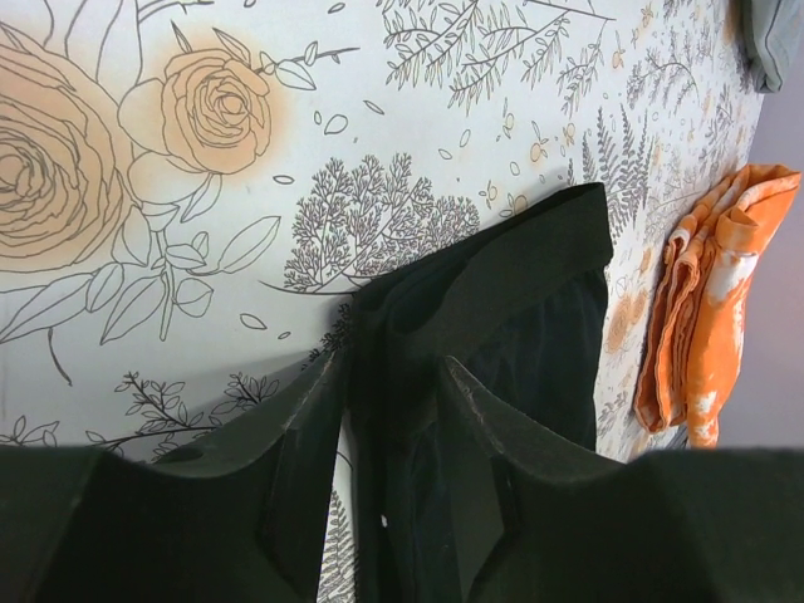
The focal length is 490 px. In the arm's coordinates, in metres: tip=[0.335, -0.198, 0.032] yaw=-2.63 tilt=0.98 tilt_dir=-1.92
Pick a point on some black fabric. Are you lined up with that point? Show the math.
Black fabric: pixel (509, 302)
Spot straight below the gripper: (387, 365)
Gap right in the image ≈ 0.074 m
Gap up in the image ≈ 0.003 m
Image right, in the arm's axes = (cos(yaw), sin(yaw)) = (cos(-2.63), sin(-2.63)) = (-0.872, -0.490)
Image up, in the arm's axes = (-sin(yaw), cos(yaw)) = (0.490, -0.872)
Move = gap right × image right + gap up × image up = 0.074 × (-0.872, -0.490) + 0.003 × (0.490, -0.872) = (-0.063, -0.039) m
Target = tip + move = (0.335, -0.198) + (-0.063, -0.039) = (0.272, -0.237) m
Length of the move = √((-0.063)² + (-0.039)²) = 0.074 m
Lined up (within 0.02 m)? 0.074 ≥ 0.02, so no
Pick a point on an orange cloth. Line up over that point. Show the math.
Orange cloth: pixel (691, 367)
Spot straight below the gripper: (387, 365)
Gap right in the image ≈ 0.362 m
Gap up in the image ≈ -0.115 m
Image right, in the arm's axes = (cos(yaw), sin(yaw)) = (cos(-2.63), sin(-2.63)) = (-0.872, -0.490)
Image up, in the arm's axes = (-sin(yaw), cos(yaw)) = (0.490, -0.872)
Move = gap right × image right + gap up × image up = 0.362 × (-0.872, -0.490) + (-0.115) × (0.490, -0.872) = (-0.372, -0.077) m
Target = tip + move = (0.335, -0.198) + (-0.372, -0.077) = (-0.037, -0.275) m
Length of the move = √((-0.372)² + (-0.077)²) = 0.380 m
Lined up already (within 0.02 m)? 0.380 ≥ 0.02, so no
